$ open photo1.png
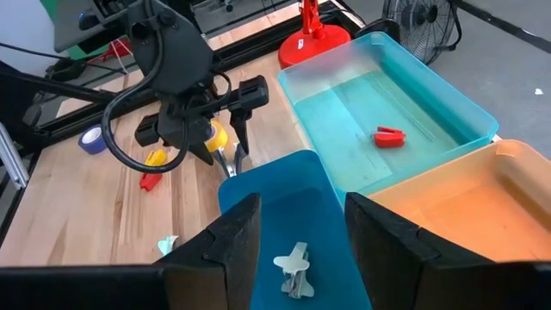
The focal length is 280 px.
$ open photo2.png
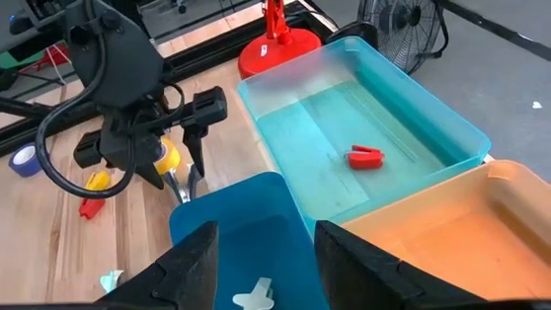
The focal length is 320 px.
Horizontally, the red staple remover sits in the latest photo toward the right.
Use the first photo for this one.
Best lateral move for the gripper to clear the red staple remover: left.
